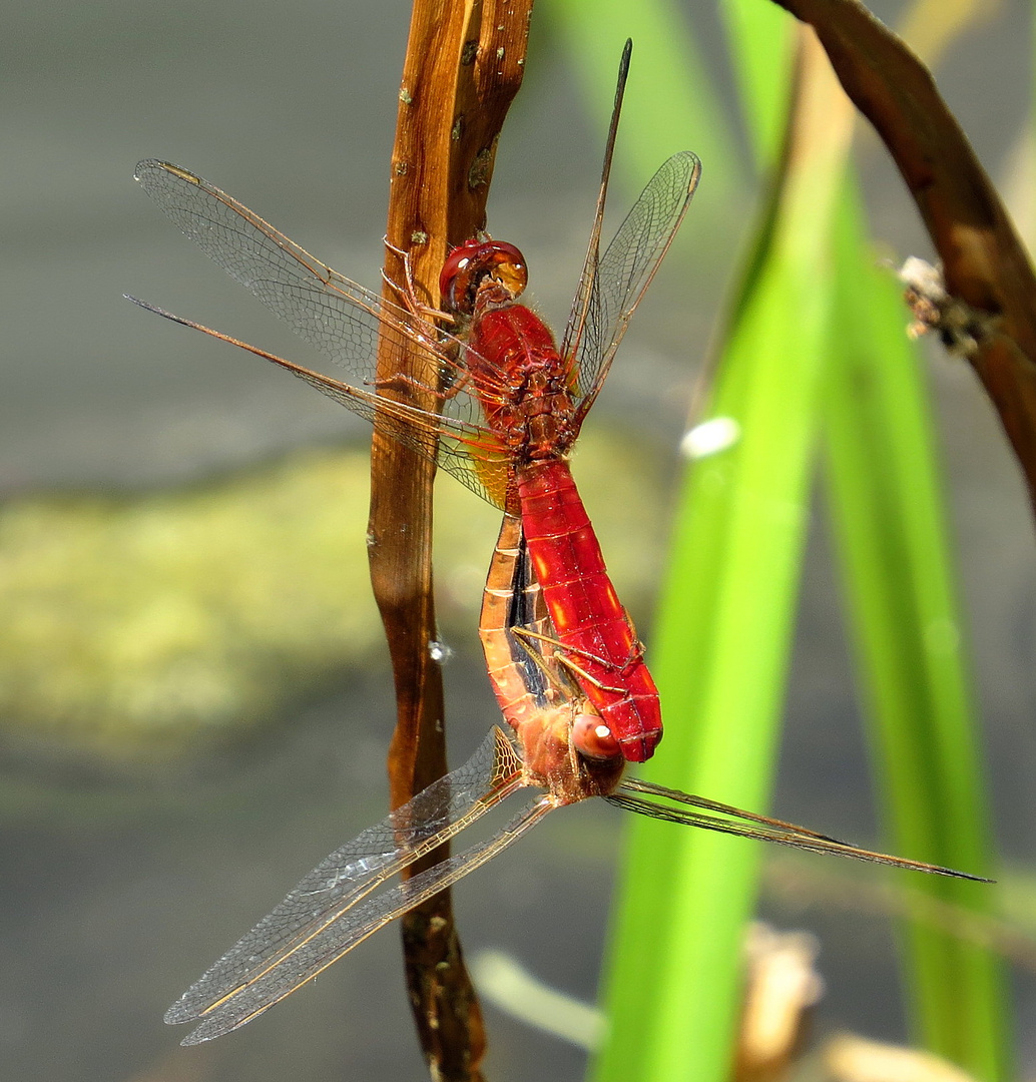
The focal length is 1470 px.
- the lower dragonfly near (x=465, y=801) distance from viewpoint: 10.5cm.
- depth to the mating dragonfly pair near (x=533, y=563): 10.8cm.
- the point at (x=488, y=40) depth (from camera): 9.3cm.
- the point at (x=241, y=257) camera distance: 10.7cm.
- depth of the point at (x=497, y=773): 10.6cm.
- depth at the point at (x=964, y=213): 10.3cm.
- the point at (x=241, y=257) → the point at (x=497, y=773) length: 4.2cm.
